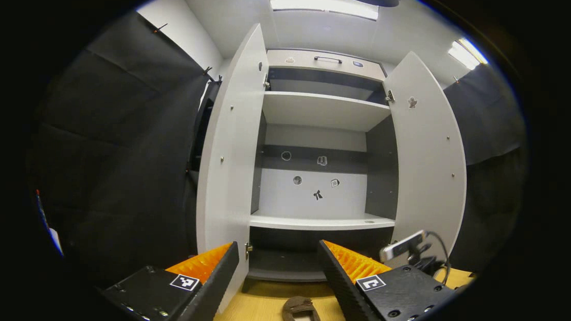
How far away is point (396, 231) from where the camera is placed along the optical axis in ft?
1.273

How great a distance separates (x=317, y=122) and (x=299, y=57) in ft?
1.157

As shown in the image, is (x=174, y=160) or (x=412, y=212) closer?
(x=412, y=212)

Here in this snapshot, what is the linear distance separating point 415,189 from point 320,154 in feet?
1.439

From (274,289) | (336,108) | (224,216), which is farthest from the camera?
(336,108)

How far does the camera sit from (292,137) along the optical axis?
0.723 meters

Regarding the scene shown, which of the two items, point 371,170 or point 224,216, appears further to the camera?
point 371,170

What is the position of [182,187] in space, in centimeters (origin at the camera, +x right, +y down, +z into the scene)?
(-53.5, 15.1, 72.7)

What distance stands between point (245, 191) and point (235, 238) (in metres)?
0.134

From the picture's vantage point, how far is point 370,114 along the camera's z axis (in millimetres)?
556

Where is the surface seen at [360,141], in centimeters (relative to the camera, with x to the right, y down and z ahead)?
(35.2, -10.5, 71.6)

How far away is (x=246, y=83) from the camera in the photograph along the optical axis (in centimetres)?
33.3

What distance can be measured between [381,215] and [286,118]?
0.594m

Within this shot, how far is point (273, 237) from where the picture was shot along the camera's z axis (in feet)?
2.035

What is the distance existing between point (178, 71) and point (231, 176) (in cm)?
91.7

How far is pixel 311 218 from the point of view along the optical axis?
26.45 inches

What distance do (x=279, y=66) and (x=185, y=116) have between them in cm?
58.4

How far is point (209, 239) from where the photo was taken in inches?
7.59

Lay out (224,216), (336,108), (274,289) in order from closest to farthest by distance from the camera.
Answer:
(224,216) → (274,289) → (336,108)

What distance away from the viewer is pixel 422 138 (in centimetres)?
32.9

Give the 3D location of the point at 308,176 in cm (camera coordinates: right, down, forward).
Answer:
(10.2, 7.7, 70.4)

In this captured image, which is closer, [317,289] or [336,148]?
[317,289]

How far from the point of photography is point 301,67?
1.872 ft
